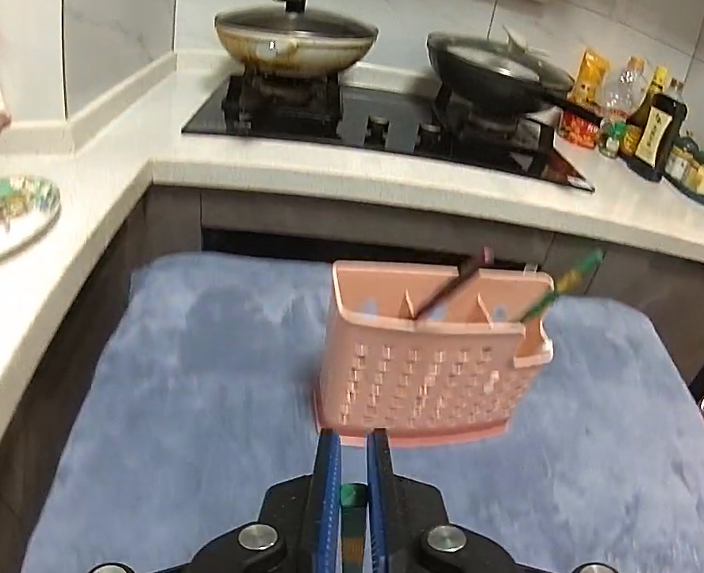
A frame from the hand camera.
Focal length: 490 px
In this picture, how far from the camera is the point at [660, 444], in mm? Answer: 447 mm.
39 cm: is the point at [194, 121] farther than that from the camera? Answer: Yes.
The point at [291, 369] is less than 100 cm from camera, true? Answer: Yes.
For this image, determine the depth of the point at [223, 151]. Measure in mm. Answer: Roughly 716 mm.
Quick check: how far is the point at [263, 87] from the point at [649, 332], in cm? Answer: Somewhere around 81.7 cm.
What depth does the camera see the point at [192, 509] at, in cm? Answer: Approximately 33.5 cm.
